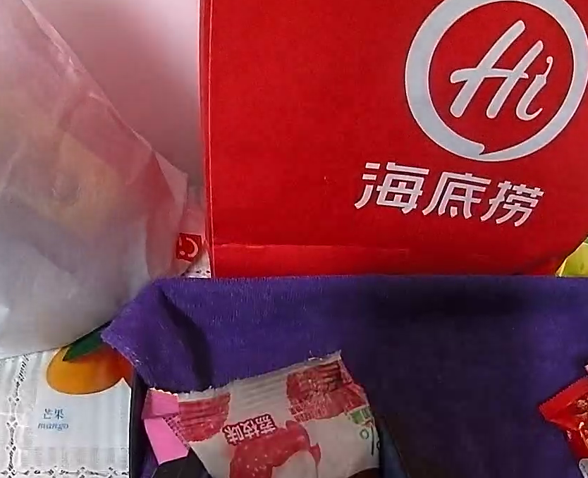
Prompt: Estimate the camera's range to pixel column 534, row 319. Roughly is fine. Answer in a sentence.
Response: Pixel column 534, row 319 sits about 251 millimetres away.

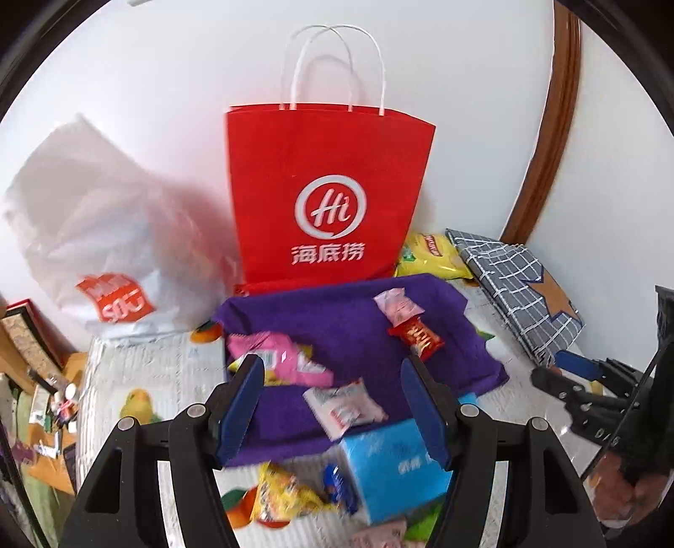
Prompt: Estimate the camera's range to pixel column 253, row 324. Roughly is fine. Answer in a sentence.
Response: Pixel column 253, row 324 sits about 347 millimetres away.

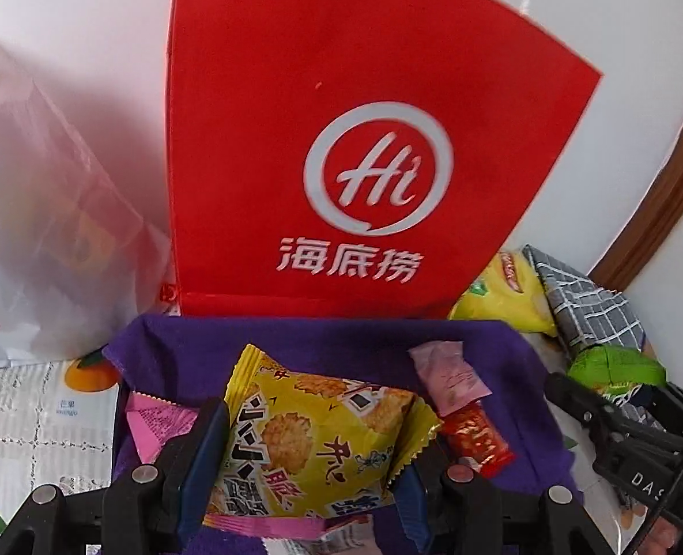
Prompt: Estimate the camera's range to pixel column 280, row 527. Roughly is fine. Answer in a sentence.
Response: Pixel column 280, row 527 sits about 140 millimetres away.

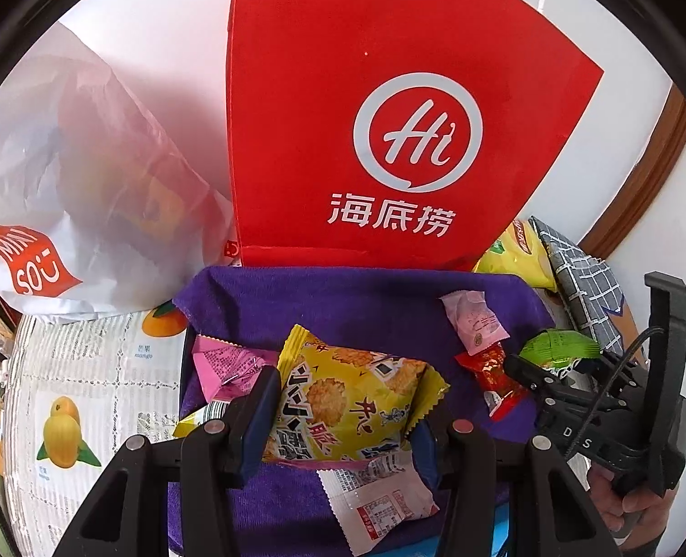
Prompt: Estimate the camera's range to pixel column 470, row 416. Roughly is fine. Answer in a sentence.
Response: Pixel column 470, row 416 sits about 199 millimetres away.

